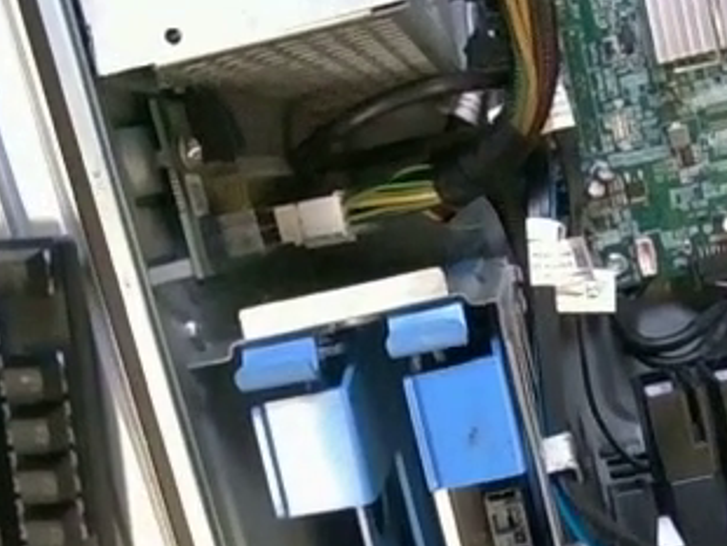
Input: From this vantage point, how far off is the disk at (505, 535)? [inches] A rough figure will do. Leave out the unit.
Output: 8
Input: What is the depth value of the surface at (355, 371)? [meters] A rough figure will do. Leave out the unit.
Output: 0.21
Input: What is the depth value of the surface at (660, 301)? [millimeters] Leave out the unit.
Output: 326
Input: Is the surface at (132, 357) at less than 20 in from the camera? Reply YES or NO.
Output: YES
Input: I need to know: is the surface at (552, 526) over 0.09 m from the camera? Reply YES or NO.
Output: YES
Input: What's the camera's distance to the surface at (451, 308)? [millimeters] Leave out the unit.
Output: 194
